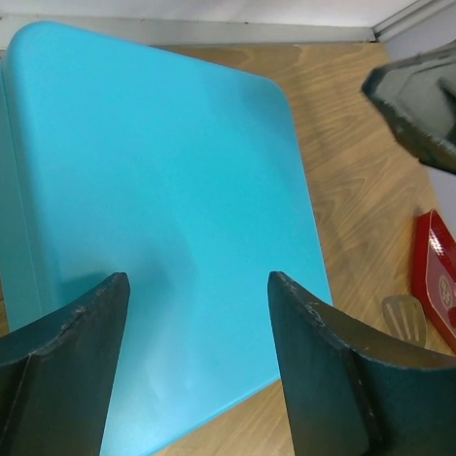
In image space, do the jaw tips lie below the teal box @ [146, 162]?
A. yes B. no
A. yes
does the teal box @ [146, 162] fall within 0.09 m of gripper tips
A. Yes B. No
A. Yes
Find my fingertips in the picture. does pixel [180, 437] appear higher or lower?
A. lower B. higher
A. lower
